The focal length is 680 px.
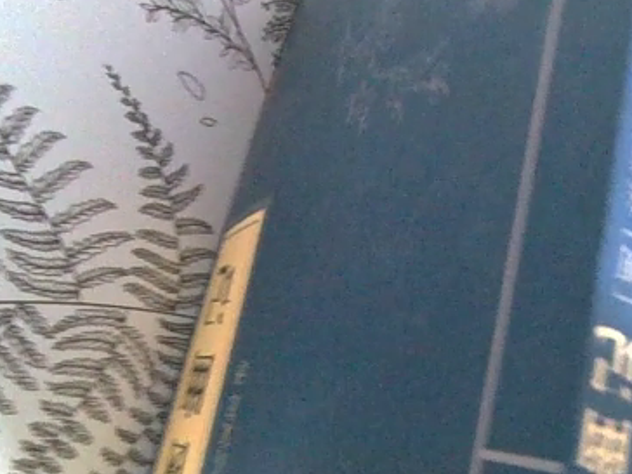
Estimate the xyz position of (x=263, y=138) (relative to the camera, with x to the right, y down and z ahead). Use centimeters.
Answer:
(-1.3, -2.4, 16.8)

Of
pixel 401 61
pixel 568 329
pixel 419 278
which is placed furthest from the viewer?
pixel 401 61

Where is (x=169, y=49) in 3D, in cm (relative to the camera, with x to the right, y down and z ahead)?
(-3.3, -4.3, 16.0)

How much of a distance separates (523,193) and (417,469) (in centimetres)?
2.9

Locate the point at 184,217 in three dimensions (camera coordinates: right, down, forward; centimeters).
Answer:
(-3.1, -0.4, 16.3)

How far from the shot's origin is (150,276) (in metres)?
0.156

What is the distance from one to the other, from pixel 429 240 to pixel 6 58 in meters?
0.095

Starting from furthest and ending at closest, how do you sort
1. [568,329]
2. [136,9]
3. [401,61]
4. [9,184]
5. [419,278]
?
[136,9], [9,184], [401,61], [419,278], [568,329]

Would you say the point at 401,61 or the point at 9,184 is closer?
the point at 401,61

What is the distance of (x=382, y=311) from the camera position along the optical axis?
8.2cm

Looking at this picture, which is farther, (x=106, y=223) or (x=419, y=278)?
(x=106, y=223)

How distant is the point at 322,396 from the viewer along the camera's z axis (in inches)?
3.51

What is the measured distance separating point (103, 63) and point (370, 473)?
0.109 meters

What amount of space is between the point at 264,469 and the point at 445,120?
0.182 ft

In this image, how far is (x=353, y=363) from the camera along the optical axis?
0.085 meters

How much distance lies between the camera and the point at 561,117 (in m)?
0.064

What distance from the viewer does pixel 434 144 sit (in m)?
0.085

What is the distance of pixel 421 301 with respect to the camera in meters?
0.075

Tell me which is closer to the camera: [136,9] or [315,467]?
[315,467]

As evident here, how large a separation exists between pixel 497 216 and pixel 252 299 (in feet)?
0.233

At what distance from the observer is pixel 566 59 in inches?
2.62

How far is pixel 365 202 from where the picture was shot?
0.324 feet

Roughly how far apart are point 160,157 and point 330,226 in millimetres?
65
